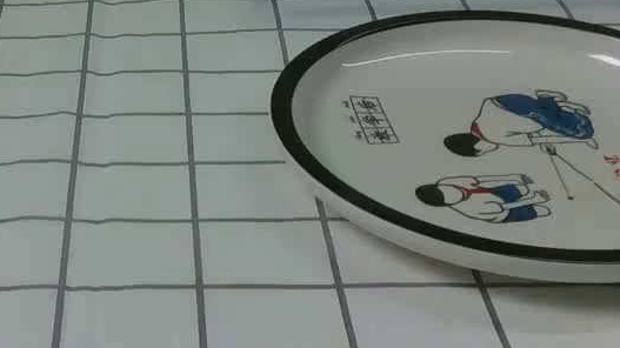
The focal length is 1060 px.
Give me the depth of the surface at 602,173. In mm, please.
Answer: 421 millimeters or so.
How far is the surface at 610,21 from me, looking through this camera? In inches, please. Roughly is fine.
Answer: The camera is 22 inches from the surface at 610,21.
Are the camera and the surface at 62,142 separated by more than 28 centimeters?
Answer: Yes
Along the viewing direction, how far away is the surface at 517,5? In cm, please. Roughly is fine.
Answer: The depth is 56 centimeters.
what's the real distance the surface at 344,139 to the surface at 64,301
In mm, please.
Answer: Straight line: 141 millimeters.
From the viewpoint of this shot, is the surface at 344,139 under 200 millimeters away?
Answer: No
